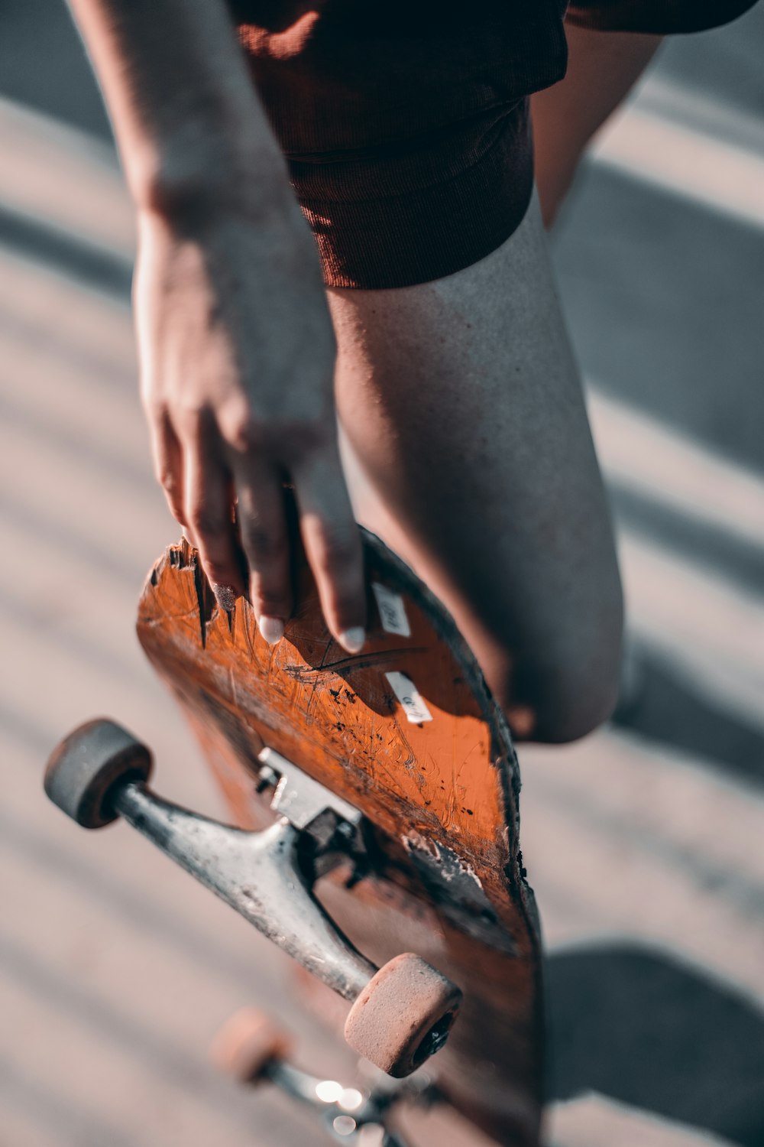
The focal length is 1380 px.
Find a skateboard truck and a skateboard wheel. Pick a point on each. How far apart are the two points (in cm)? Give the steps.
Skateboard truck: pixel (268, 881), depth: about 60.8 cm
Skateboard wheel: pixel (402, 1015), depth: about 55.1 cm
Gap across the image: about 7.1 cm
Depth gap = 60.8 - 55.1 = 5.7 cm
Straight-line distance = sqrt(gap across the image^2 + depth gap^2) = sqrt(7.1^2 + 5.7^2) = 9.1 cm
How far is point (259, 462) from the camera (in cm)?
48.7
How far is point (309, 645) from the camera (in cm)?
57.5
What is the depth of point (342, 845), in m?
0.636
